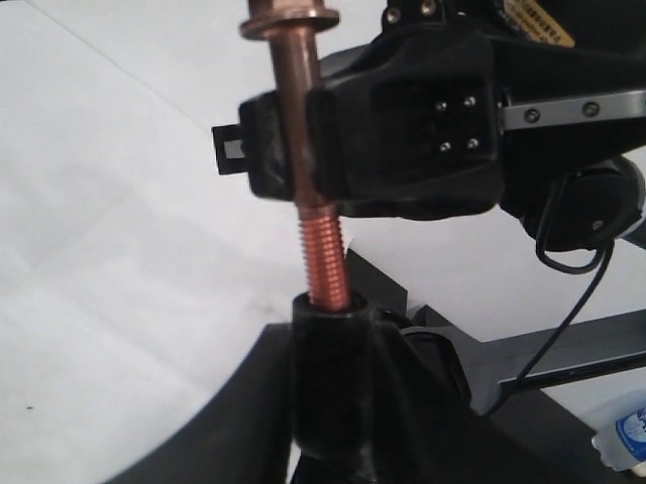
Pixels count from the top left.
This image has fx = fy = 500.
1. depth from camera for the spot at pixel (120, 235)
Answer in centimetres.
Around 53.6 cm.
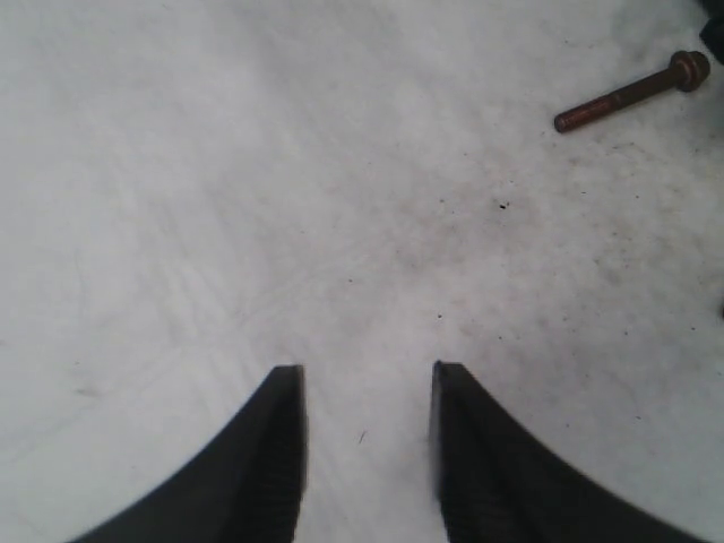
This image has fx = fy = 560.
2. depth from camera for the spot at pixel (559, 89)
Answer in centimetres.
Around 27.5 cm.
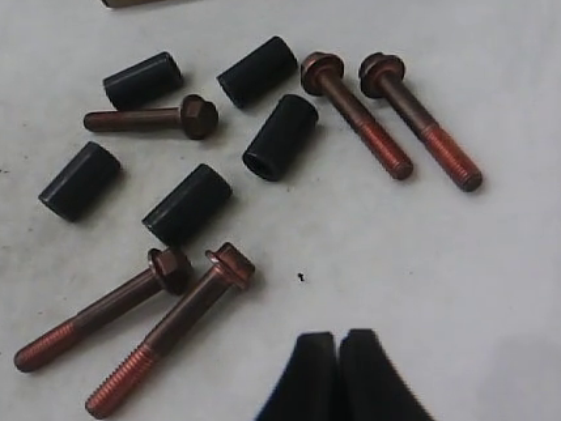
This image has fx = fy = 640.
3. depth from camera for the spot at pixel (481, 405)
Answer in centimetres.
Around 17.8 cm.
